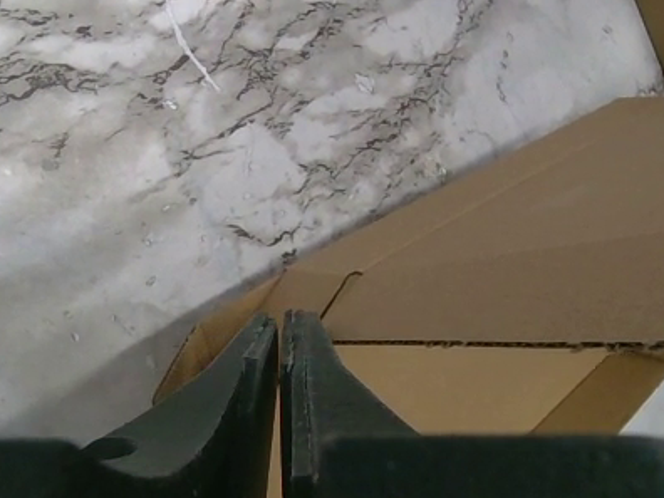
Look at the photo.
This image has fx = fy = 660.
Of pixel x=83, y=94 and pixel x=604, y=22, which has the smaller depth? Use a full sentence.
Of pixel x=83, y=94 and pixel x=604, y=22, the lower depth value goes to pixel x=83, y=94.
Estimate the true distance between pixel x=455, y=24 and pixel x=604, y=22. Give it in cm. Roughly is fine. Use a full sentence.
The Euclidean distance from pixel x=455, y=24 to pixel x=604, y=22 measures 17 cm.
Which lies at a shorter distance from the camera: pixel x=512, y=88 or pixel x=237, y=245? Use a full sentence.
Of pixel x=512, y=88 and pixel x=237, y=245, the shallower in depth is pixel x=237, y=245.
Depth reading at pixel x=455, y=24 (cm)? Roughly is fine. Use a full sentence.
The range from the camera to pixel x=455, y=24 is 32 cm.
Which one's further back, pixel x=36, y=212 or pixel x=272, y=354? Use a full sentence.
Seen from the camera, of pixel x=36, y=212 and pixel x=272, y=354 the further one is pixel x=36, y=212.
how far is pixel x=512, y=88 from pixel x=36, y=212 in real life
Give it in cm. Roughly is fine. Use a full sentence.
The distance separating pixel x=36, y=212 and pixel x=512, y=88 is roughly 25 cm.
